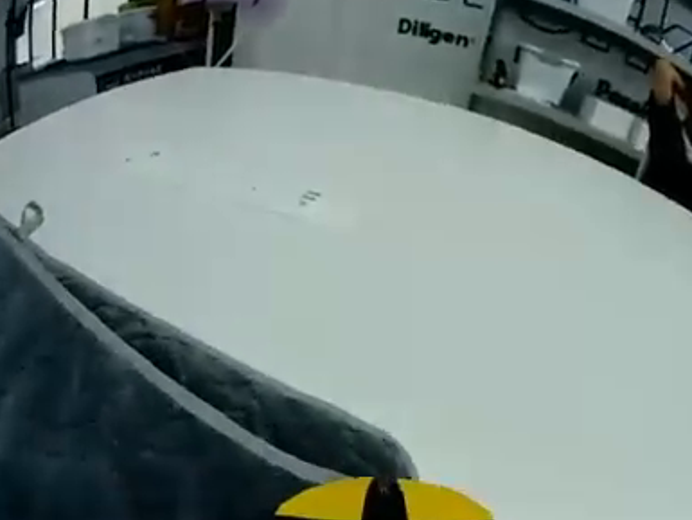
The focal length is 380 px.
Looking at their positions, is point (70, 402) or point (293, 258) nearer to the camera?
point (70, 402)

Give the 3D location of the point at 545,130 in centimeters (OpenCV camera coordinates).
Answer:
(120.0, -83.7, 202.1)

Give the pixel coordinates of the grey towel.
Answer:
(47,452)

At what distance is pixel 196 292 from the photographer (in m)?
0.210

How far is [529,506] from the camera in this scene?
0.124m

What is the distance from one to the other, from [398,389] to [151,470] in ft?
0.385

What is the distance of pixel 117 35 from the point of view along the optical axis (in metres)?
1.638

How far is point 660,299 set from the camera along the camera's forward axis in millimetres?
271

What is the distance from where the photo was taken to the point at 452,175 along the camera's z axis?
0.402 meters

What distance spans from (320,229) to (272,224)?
36 mm

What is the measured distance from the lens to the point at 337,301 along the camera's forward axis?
8.57 inches

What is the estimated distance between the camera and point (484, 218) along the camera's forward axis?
0.330m

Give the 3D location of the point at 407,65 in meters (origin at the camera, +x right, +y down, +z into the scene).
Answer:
(0.370, -1.283, 2.236)

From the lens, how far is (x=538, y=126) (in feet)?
6.648

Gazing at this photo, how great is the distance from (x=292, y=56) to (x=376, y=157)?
2365 mm

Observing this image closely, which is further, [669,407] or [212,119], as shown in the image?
[212,119]

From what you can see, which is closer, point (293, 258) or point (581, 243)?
point (293, 258)

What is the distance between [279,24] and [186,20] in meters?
0.679
